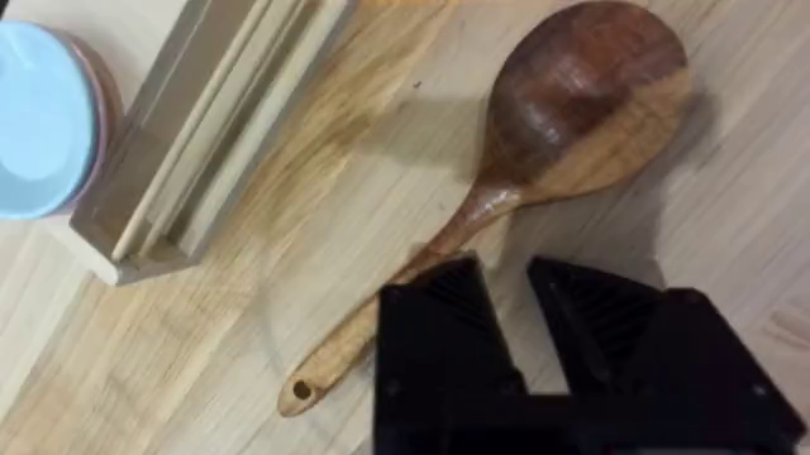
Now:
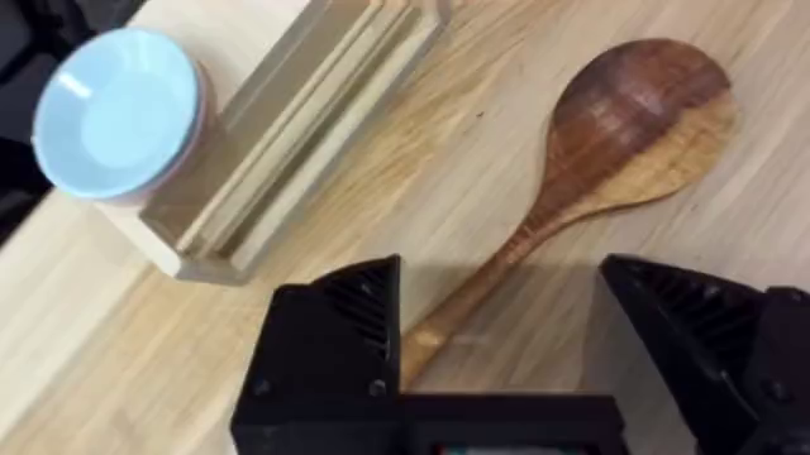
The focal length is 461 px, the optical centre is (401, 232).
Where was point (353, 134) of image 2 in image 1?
[284, 108]
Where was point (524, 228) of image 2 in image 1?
[457, 219]
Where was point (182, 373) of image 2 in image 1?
[157, 342]
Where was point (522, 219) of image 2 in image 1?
[457, 207]
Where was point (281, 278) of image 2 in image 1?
[232, 256]
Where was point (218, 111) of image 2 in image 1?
[124, 110]
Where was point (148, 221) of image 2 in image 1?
[81, 228]
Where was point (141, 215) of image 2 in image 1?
[73, 222]
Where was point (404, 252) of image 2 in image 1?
[345, 234]
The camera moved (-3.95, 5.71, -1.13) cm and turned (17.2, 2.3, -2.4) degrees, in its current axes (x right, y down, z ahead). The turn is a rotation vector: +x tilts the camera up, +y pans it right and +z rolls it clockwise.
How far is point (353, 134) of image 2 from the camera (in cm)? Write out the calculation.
In image 1: (284, 108)
Lens distortion: small
Corrected for the turn = (284, 108) rotated by (-17.2, -2.3, 2.4) degrees = (271, 244)
Disparity in y = 244 - 134 = 110 px
Pixels from centre = 244 - 232 = 12 px
Depth = (focal length * move down - pixels from centre * move ahead) / disparity = (461 * 5.71 - 12 * (-1.13)) / 110 = (2632.31 - (-13.56)) / 110 = 2645.87 / 110 = 24.1 cm
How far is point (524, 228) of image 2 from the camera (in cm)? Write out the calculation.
In image 1: (457, 219)
Lens distortion: small
Corrected for the turn = (457, 219) rotated by (-17.2, -2.3, 2.4) degrees = (437, 362)
Disparity in y = 362 - 228 = 134 px
Pixels from centre = 362 - 232 = 130 px
Depth = (focal length * move down - pixels from centre * move ahead) / disparity = (461 * 5.71 - 130 * (-1.13)) / 134 = (2632.31 - (-146.9)) / 134 = 2779.21 / 134 = 20.7 cm
